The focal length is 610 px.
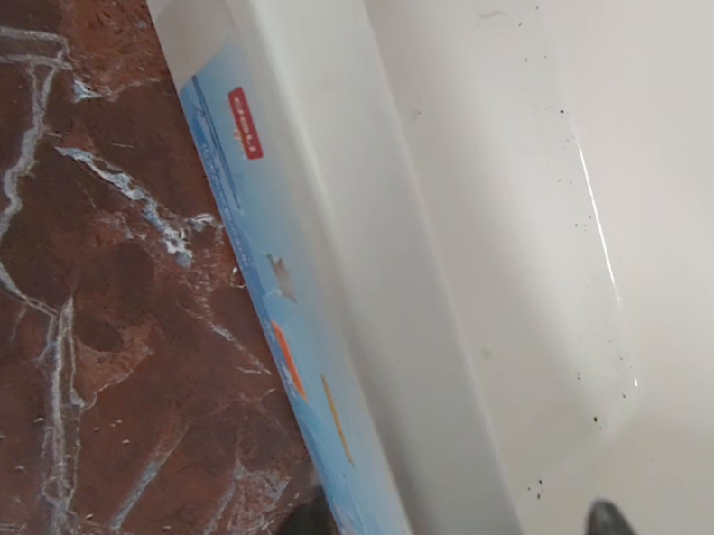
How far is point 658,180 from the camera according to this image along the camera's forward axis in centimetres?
27.2

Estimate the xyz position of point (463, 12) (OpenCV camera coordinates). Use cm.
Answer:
(5.0, -11.0, 26.6)

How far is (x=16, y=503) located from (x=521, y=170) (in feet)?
0.75

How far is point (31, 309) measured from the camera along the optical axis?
0.22 meters

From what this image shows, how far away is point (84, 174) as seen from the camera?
22.0 cm

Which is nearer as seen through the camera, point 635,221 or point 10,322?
point 10,322

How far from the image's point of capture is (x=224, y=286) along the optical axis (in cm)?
24.4

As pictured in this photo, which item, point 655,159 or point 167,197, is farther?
point 655,159

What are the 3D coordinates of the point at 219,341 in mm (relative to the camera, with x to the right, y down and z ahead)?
(-49, 25, 245)

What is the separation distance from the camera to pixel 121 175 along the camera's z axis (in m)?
0.23

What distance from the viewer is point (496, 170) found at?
0.28 metres

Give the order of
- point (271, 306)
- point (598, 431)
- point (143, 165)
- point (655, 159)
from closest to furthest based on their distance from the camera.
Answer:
point (271, 306), point (143, 165), point (655, 159), point (598, 431)

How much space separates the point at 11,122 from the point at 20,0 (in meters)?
0.04

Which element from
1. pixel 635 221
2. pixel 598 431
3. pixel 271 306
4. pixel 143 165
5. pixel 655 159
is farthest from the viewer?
pixel 598 431

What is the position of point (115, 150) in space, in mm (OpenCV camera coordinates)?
(-81, -39, 224)

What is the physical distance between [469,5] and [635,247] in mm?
142

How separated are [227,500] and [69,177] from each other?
0.12m

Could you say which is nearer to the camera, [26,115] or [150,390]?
[26,115]

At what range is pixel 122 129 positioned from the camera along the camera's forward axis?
22.3cm

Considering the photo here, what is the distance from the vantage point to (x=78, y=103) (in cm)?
21.7

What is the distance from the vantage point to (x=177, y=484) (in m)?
0.24

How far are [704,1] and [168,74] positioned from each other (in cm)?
21.0

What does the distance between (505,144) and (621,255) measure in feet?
0.29
